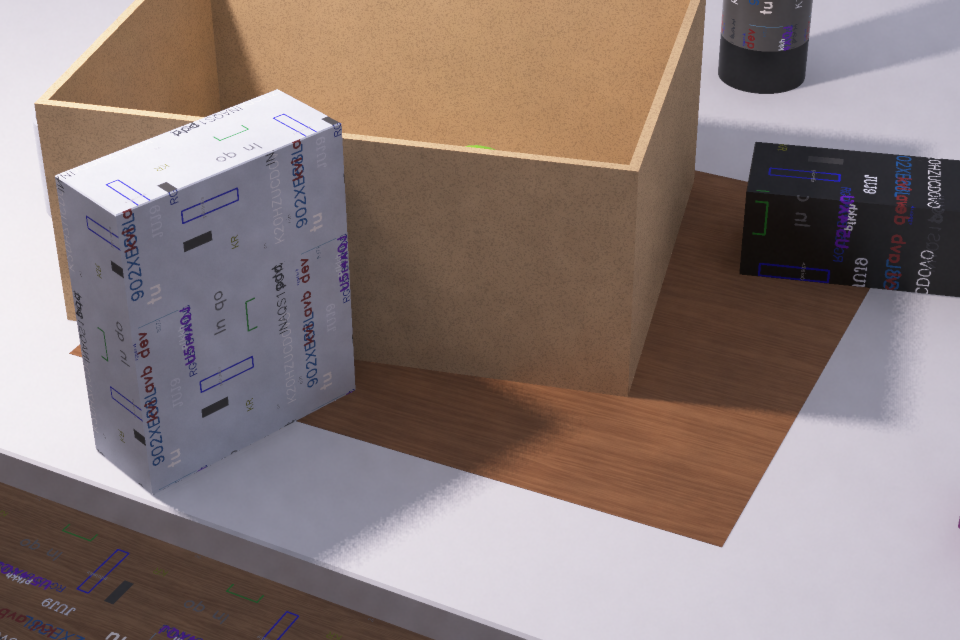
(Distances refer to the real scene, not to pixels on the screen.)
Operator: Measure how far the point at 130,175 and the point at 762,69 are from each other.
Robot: 0.69 m
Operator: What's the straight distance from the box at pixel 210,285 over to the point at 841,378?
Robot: 0.43 m
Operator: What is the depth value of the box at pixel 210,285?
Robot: 1.10 m
